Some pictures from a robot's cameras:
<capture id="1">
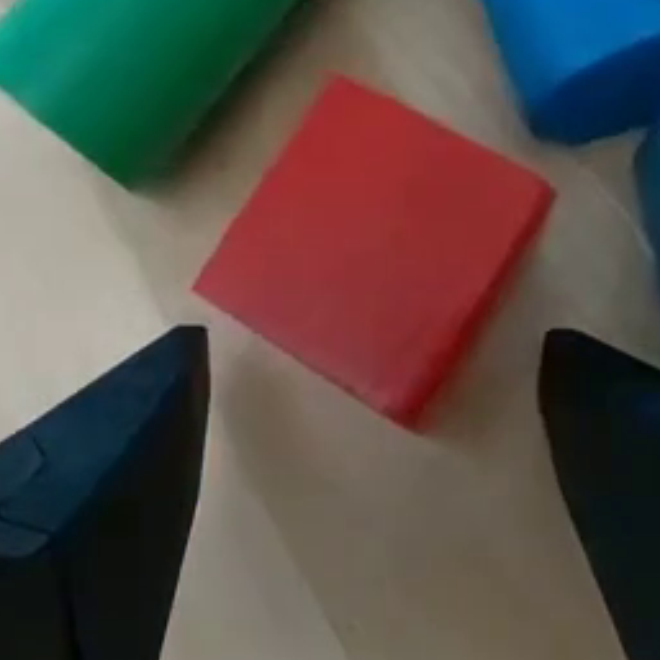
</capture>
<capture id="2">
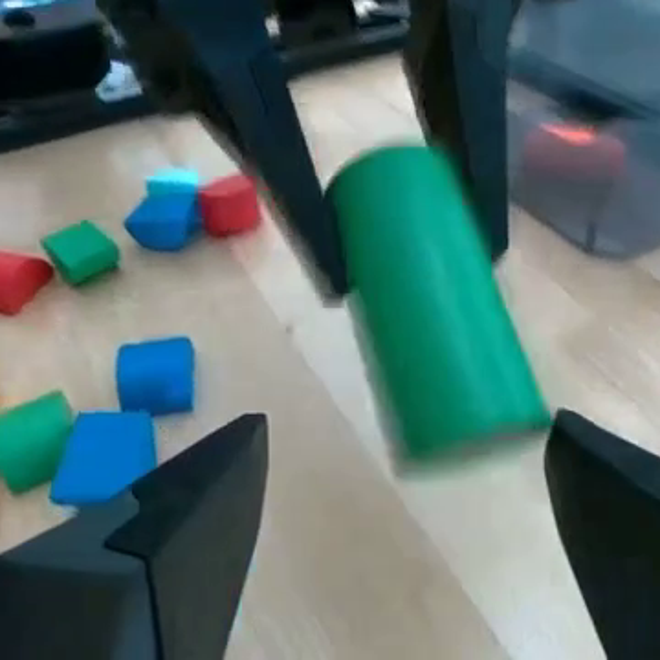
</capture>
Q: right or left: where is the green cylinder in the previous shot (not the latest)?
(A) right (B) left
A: B
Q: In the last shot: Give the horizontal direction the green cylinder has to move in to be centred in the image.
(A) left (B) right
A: A
